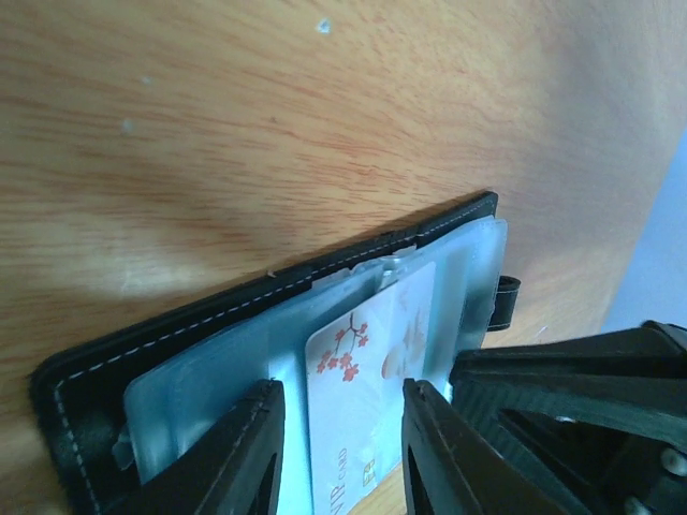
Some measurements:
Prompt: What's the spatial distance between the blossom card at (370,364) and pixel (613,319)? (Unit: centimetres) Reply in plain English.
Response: I get 66.0 cm.

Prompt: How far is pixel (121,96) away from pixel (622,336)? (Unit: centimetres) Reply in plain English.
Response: Somewhere around 17.2 cm.

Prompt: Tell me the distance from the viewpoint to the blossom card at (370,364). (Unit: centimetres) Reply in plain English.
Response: 12.2 cm from the camera.

